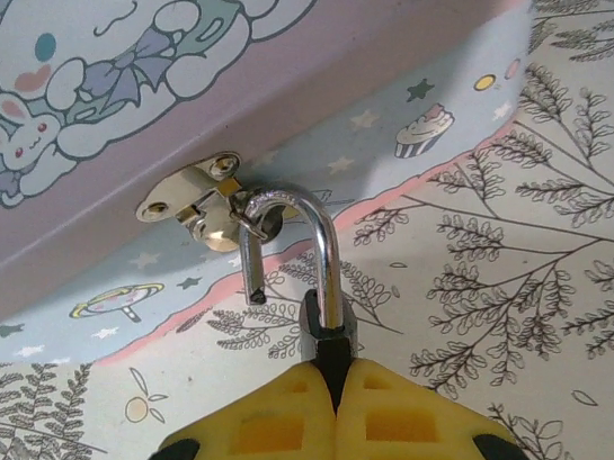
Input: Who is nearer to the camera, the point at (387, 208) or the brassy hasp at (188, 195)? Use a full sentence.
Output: Depth-wise, of the point at (387, 208) and the brassy hasp at (188, 195), the nearer is the brassy hasp at (188, 195).
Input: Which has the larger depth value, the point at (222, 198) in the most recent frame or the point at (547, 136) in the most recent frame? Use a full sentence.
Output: Of the two, the point at (222, 198) in the most recent frame and the point at (547, 136) in the most recent frame, the farther is the point at (547, 136) in the most recent frame.
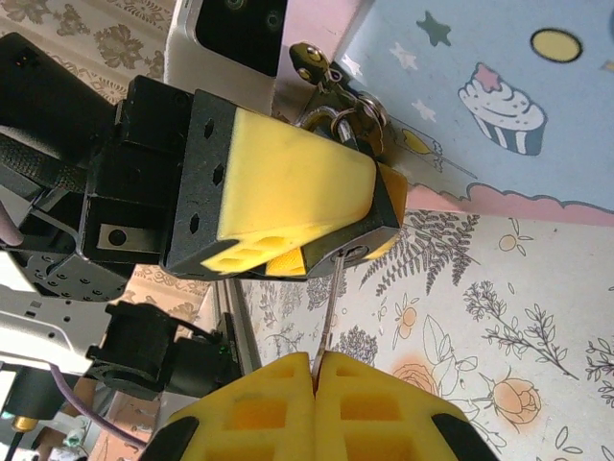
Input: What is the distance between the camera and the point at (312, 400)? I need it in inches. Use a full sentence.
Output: The z-distance from the camera to the point at (312, 400) is 2.7 inches.
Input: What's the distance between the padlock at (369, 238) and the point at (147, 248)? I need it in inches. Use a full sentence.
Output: Taking depth into account, the padlock at (369, 238) and the point at (147, 248) are 3.4 inches apart.
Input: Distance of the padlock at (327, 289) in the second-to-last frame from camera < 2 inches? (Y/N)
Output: N.
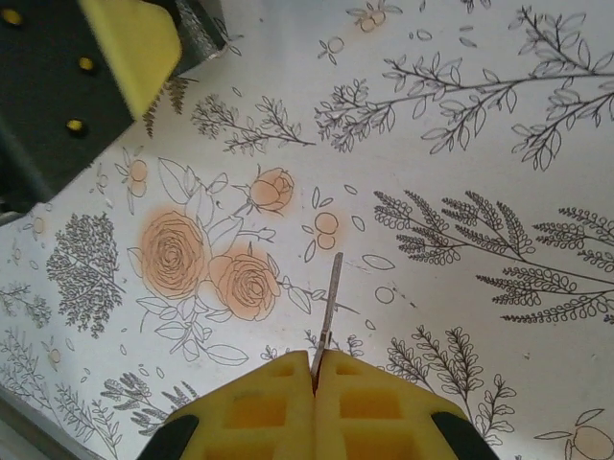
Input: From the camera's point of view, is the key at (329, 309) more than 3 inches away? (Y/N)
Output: Y.
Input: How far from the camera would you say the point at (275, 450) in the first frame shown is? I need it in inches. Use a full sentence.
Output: Measured from the camera, the point at (275, 450) in the first frame shown is 3.0 inches away.
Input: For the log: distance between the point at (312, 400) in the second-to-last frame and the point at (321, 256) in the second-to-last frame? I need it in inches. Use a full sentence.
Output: The distance of the point at (312, 400) in the second-to-last frame from the point at (321, 256) in the second-to-last frame is about 1.8 inches.
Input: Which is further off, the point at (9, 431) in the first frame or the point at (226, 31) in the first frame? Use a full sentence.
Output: Between the point at (9, 431) in the first frame and the point at (226, 31) in the first frame, the greater distance from the camera belongs to the point at (9, 431) in the first frame.
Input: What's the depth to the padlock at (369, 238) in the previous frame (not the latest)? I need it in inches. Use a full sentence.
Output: Along the camera's viewing axis, the padlock at (369, 238) in the previous frame (not the latest) is 3.9 inches out.
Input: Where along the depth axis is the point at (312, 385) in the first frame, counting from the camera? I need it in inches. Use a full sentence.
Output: Looking through the camera, the point at (312, 385) in the first frame is about 3.2 inches away.
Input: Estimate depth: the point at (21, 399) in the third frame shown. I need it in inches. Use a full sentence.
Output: The camera sees the point at (21, 399) in the third frame shown at a depth of 8.4 inches.
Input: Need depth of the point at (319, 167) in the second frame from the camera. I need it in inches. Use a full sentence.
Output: The estimated depth of the point at (319, 167) in the second frame from the camera is 3.5 inches.
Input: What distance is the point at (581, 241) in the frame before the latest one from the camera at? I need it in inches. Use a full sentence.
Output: The distance from the camera to the point at (581, 241) in the frame before the latest one is 5.5 inches.
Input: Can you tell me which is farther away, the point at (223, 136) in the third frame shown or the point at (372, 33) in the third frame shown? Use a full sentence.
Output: Of the point at (223, 136) in the third frame shown and the point at (372, 33) in the third frame shown, the more distant from the viewpoint is the point at (223, 136) in the third frame shown.
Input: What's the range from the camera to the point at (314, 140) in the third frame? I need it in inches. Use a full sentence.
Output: The camera depth at the point at (314, 140) in the third frame is 5.4 inches.
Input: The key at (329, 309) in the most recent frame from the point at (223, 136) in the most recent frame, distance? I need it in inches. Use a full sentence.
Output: Taking depth into account, the key at (329, 309) in the most recent frame and the point at (223, 136) in the most recent frame are 3.2 inches apart.
